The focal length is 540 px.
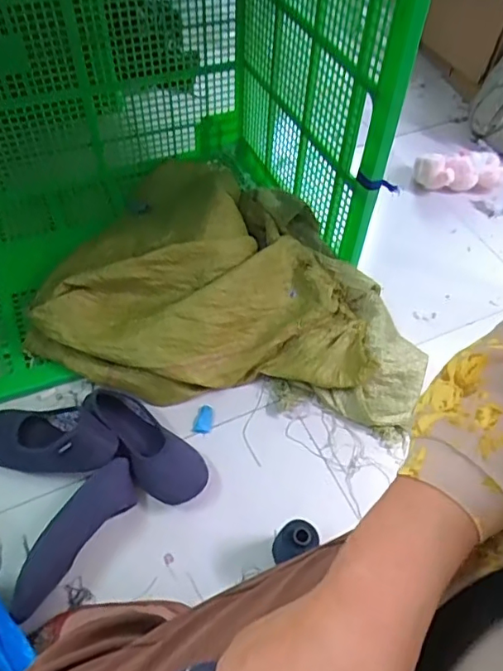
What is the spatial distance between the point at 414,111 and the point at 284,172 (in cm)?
65.7

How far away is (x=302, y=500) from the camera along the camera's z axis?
86.6cm

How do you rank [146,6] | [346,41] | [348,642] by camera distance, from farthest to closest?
[146,6] → [346,41] → [348,642]

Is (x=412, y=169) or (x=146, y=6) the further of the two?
(x=412, y=169)

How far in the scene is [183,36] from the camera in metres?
1.117

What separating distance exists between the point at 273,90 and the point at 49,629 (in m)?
1.074

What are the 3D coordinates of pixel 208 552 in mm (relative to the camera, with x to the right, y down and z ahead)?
(-65, 329, 815)

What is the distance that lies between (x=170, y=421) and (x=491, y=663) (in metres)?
0.708

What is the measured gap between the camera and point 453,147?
1.378 m

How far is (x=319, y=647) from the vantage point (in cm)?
23.0

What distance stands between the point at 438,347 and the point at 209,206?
551 millimetres

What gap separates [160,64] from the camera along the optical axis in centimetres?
115.0

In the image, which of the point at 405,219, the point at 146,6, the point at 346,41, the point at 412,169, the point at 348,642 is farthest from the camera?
the point at 412,169

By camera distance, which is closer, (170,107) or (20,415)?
(20,415)

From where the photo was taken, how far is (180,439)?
0.901m

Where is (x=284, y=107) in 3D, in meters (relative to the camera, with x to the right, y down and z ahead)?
(0.069, -0.482, 1.132)

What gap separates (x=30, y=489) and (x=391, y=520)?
2.424 ft

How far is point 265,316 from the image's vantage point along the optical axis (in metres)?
0.997

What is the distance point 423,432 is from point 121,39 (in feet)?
3.573

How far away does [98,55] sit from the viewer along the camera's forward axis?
1.096 metres

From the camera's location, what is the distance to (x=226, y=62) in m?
1.210

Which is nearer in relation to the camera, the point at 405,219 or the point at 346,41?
the point at 346,41

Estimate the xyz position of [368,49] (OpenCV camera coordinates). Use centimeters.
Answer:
(17.5, -42.7, 80.0)
